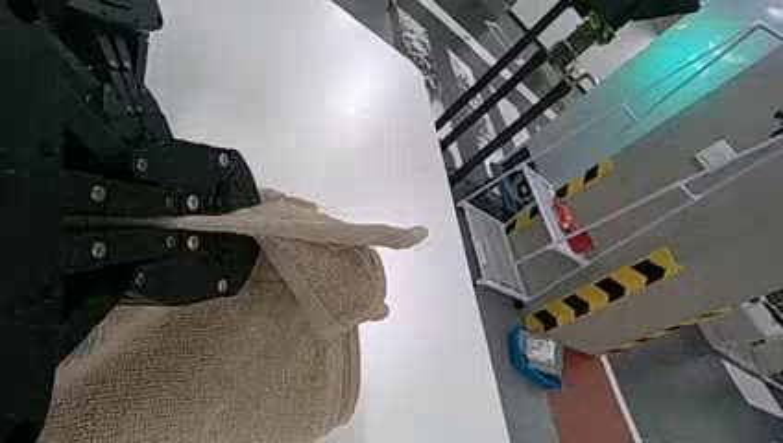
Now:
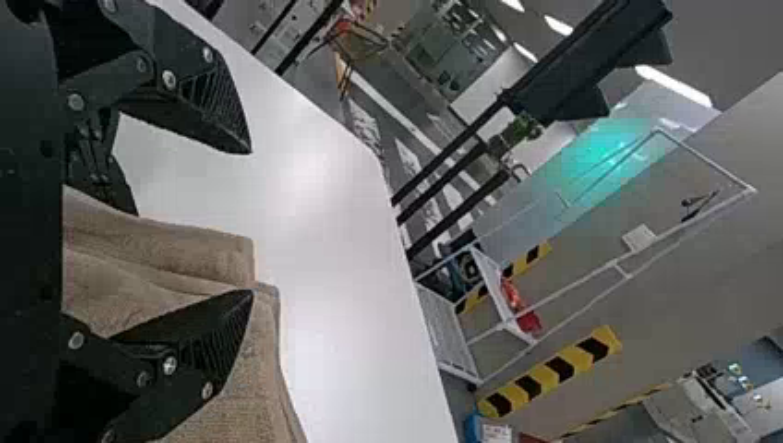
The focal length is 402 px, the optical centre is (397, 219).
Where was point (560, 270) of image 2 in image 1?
[620, 190]
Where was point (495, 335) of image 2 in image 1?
[545, 255]
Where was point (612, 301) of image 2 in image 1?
[674, 224]
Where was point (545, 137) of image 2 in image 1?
[619, 40]
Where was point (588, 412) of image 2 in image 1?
[637, 332]
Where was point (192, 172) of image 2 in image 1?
[230, 103]
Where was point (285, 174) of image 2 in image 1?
[323, 99]
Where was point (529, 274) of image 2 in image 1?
[584, 194]
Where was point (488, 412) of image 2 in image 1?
[534, 326]
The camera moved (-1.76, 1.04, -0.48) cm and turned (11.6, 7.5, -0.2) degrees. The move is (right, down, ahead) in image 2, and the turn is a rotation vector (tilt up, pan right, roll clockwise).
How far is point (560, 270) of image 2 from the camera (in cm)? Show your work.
In image 1: (620, 190)
Lens distortion: small
With the camera's turn undone = (620, 190) rotated by (-11.6, -7.5, 0.2) degrees = (556, 272)
Parallax in x = 556 − 560 = -4 px, too small to triangulate
Depth ≈ 221.1 cm
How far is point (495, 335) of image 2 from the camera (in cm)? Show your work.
In image 1: (545, 255)
Lens distortion: small
With the camera's turn undone = (545, 255) rotated by (-11.6, -7.5, 0.2) degrees = (492, 337)
Parallax in x = 492 − 495 = -3 px, too small to triangulate
Depth ≈ 225.5 cm
